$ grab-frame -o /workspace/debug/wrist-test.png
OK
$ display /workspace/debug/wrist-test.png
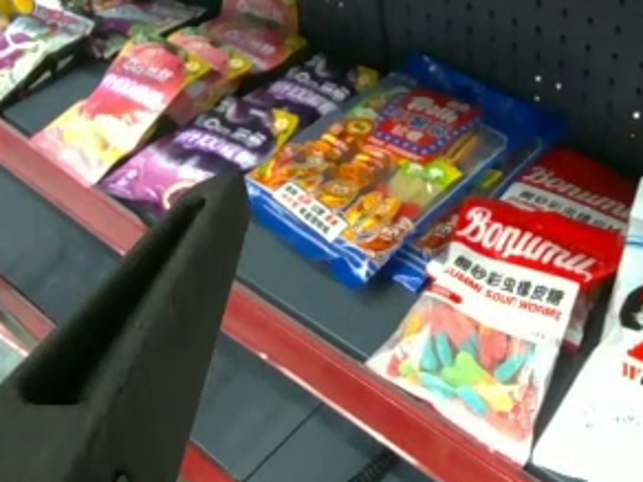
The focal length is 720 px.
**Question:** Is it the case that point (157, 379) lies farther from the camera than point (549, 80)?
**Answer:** no

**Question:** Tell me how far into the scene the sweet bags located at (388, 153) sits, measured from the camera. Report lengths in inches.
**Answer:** about 23.9 inches

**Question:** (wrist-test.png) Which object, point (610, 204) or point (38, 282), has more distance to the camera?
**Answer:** point (38, 282)

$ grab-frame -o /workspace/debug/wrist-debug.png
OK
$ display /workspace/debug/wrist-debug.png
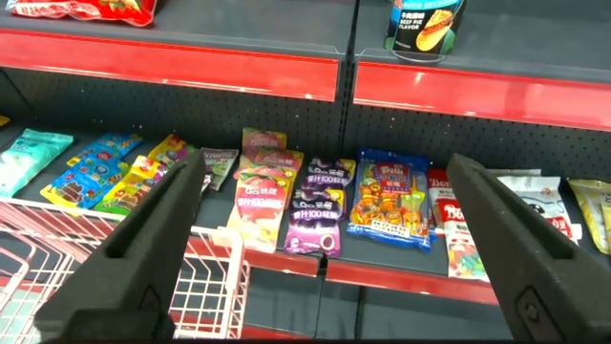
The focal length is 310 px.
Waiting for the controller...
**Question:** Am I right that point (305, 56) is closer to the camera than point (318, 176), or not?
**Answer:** yes

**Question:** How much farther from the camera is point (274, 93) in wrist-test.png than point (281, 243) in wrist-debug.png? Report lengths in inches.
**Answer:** 4.7 inches

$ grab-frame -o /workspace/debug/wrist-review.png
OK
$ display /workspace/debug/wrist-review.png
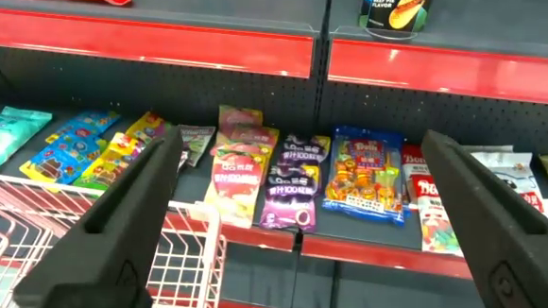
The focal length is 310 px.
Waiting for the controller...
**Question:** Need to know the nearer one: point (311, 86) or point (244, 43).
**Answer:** point (244, 43)

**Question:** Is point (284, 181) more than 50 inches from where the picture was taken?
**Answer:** no

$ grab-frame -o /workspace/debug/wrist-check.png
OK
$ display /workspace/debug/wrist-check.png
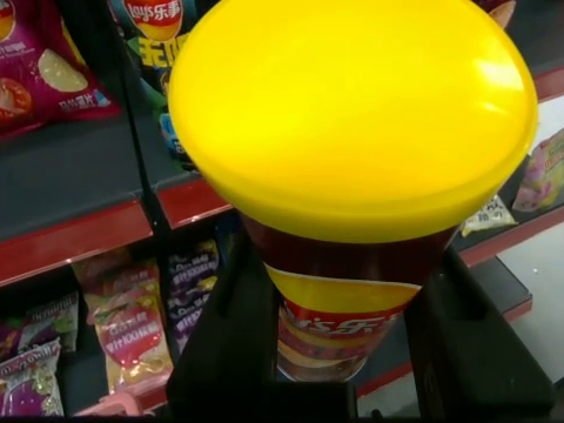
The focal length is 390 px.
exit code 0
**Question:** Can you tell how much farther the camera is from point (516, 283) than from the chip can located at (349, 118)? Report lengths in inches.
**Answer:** about 42.8 inches

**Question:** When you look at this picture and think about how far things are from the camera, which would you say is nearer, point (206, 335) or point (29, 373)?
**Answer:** point (206, 335)

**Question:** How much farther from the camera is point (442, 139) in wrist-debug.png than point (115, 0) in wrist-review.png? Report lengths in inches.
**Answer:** 13.9 inches

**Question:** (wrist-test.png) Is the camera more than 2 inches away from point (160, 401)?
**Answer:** yes

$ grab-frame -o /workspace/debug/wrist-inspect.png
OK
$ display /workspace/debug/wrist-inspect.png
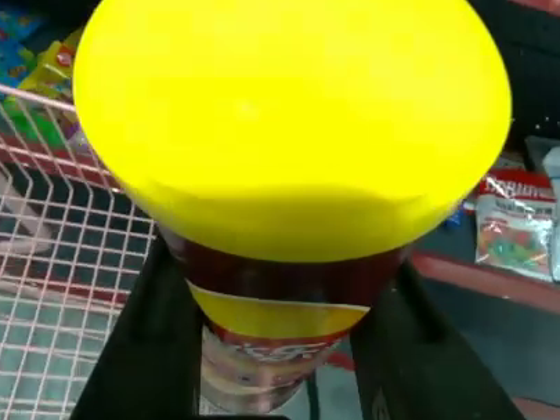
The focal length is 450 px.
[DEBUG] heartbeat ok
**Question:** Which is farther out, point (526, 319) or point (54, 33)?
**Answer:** point (526, 319)

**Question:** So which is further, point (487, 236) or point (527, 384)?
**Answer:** point (527, 384)

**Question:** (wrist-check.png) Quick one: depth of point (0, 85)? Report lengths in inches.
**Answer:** about 17.6 inches

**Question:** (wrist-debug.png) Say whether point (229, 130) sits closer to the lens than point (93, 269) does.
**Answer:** no

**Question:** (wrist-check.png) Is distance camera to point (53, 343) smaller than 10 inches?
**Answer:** no

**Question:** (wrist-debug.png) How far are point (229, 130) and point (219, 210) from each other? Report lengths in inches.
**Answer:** about 8.4 inches

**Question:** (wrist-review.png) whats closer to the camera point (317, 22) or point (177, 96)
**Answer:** point (317, 22)

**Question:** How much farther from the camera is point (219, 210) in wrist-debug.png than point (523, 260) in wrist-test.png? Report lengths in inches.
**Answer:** 7.0 inches

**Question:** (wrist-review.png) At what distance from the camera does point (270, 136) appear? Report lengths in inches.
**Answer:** about 29.0 inches

